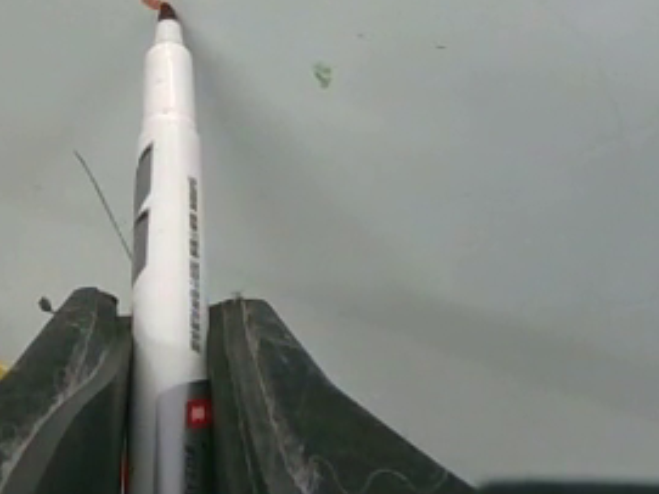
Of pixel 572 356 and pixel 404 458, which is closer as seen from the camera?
pixel 404 458

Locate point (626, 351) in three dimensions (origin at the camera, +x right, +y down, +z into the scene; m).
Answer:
(0.055, 0.019, 0.208)

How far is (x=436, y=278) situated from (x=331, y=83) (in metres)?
0.046

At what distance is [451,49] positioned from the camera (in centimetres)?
17.6

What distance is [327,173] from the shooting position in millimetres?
200

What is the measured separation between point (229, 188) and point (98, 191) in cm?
3.1

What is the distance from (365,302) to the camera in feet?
0.720

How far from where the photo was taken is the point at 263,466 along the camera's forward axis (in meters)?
0.085

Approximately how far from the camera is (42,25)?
19.3 cm

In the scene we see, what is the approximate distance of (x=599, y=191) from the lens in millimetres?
186

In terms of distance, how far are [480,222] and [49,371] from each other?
0.357 feet

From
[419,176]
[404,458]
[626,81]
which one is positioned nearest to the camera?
[404,458]

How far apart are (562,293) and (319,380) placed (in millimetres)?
106

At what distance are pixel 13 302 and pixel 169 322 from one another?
0.138 m

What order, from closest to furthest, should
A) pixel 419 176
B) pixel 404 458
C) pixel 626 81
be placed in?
pixel 404 458
pixel 626 81
pixel 419 176

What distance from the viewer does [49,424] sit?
90 mm

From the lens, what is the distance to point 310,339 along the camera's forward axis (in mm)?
231

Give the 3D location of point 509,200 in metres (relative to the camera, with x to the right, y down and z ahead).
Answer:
(0.031, -0.008, 0.192)

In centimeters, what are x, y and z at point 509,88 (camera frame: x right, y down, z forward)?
(2.9, -2.6, 17.8)

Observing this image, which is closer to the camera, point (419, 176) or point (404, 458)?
point (404, 458)

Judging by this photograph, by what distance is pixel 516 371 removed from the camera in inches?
8.65
